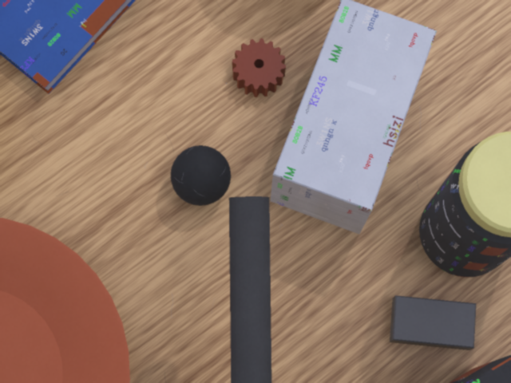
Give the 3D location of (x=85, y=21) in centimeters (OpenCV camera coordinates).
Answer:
(-11.7, -11.6, 73.0)

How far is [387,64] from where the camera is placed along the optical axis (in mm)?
663

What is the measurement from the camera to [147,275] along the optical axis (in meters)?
0.703

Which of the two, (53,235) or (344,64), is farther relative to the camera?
(53,235)

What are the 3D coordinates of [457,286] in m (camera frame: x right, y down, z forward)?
(0.133, 0.063, 0.703)

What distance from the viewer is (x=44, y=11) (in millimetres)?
732

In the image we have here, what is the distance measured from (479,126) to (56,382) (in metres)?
0.331

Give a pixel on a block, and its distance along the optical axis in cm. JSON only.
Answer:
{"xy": [433, 322], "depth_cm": 68.2}

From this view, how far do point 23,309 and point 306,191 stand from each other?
20.1 centimetres

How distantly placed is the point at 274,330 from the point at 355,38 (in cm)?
19.6

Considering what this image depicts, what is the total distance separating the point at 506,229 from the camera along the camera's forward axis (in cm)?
56.8

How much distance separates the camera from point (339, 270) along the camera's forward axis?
2.313 ft

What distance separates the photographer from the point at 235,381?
0.565m

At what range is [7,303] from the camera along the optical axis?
0.694 meters

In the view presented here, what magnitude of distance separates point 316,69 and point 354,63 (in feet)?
0.080

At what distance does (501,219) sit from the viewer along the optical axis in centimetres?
56.9

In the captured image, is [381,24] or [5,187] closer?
[381,24]

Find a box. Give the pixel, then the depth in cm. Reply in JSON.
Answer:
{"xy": [351, 116], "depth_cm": 65.5}
